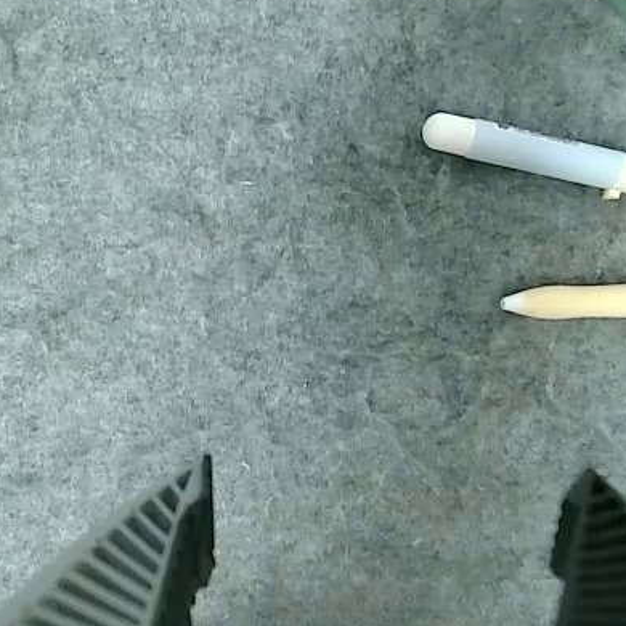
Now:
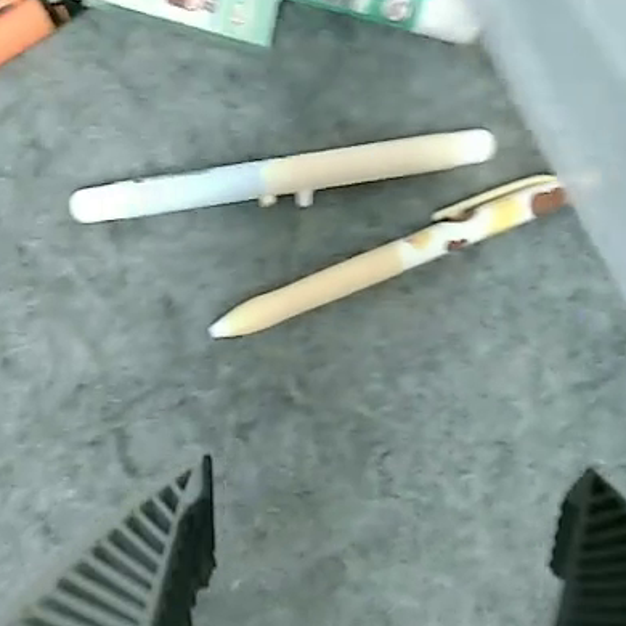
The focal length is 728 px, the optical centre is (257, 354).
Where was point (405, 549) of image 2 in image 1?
hidden
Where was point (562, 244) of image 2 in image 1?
out of view
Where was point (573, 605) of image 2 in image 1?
on the gripper
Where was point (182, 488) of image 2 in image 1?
on the gripper
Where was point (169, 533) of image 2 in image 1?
on the gripper
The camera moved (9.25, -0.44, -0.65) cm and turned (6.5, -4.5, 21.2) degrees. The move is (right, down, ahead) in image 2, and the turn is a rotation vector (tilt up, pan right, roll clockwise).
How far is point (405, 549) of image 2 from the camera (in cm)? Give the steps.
Match in image 1: hidden, so can't triangulate
Estimated depth ~ 25.1 cm
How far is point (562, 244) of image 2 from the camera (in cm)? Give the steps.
Match in image 1: out of view, so can't triangulate
Estimated depth ~ 23.0 cm
